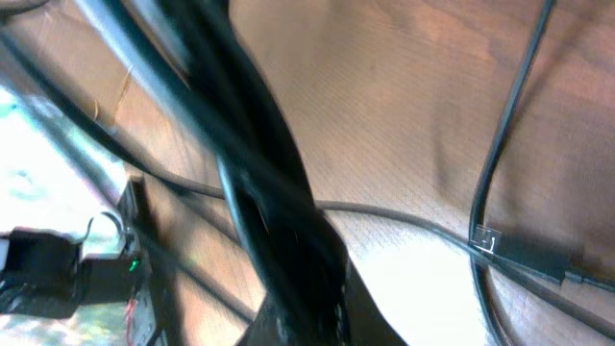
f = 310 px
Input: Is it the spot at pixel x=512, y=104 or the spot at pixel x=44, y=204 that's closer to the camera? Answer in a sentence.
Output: The spot at pixel x=512, y=104 sits closer.
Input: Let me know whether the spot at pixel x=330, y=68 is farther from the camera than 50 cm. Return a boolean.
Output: false
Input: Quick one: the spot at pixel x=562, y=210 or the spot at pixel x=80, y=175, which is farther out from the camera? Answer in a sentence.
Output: The spot at pixel x=80, y=175 lies farther out.
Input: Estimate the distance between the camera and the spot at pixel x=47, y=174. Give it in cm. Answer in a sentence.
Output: It's 79.8 cm away.
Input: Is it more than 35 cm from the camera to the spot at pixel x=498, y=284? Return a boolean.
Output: false
